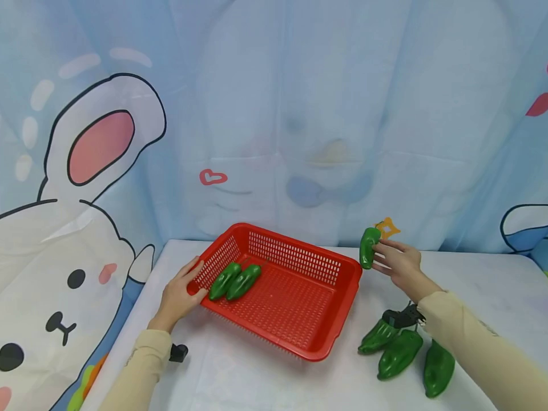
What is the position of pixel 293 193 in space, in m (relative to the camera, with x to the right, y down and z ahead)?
(0.048, -0.032, 0.715)

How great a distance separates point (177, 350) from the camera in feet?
1.725

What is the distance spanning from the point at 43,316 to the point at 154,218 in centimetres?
37.3

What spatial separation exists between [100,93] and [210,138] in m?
0.220

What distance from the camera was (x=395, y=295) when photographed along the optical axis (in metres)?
0.719

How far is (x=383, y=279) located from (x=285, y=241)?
26.9 cm

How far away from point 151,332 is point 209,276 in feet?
0.716

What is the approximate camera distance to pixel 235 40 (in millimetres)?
455

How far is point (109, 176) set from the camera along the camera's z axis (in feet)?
1.760

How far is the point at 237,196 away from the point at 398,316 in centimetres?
45.4

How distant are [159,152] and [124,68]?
0.198 m

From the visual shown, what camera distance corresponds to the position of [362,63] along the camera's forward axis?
0.483 m

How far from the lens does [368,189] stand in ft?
2.290

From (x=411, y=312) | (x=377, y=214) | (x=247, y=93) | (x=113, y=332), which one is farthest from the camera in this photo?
(x=377, y=214)

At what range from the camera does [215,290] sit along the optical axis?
67.9 centimetres

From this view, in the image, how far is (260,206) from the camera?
752 millimetres

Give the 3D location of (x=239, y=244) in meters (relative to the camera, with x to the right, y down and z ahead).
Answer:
(-0.096, 0.120, 0.779)

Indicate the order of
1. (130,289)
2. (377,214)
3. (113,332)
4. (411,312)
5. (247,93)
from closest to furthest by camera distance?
(411,312) < (247,93) < (113,332) < (130,289) < (377,214)

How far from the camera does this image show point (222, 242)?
2.356 feet

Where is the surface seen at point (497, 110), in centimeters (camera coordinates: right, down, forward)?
(38.3, -18.2, 51.8)

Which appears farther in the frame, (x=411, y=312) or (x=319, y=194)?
(x=319, y=194)

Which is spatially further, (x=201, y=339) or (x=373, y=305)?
(x=373, y=305)
